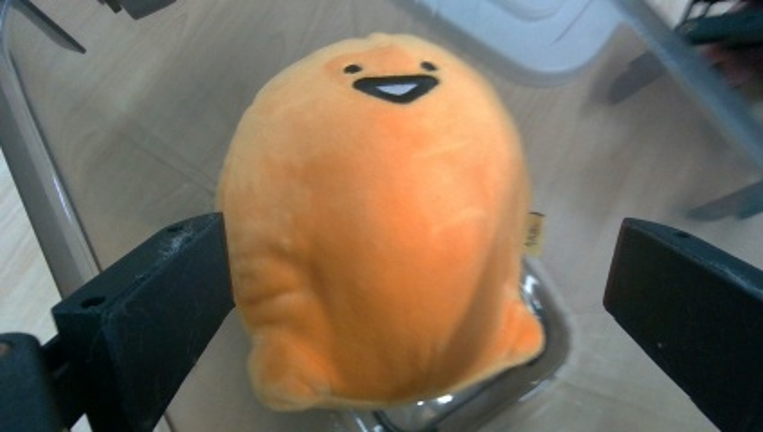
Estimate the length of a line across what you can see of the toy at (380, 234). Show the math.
True size ≈ 12.7 cm
Edges: (351, 41), (405, 400)
Apparent size = sqrt((405 - 351)^2 + (400 - 41)^2) = 363 px
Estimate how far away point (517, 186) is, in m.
0.137
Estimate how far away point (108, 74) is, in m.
0.246
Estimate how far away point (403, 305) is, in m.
0.115
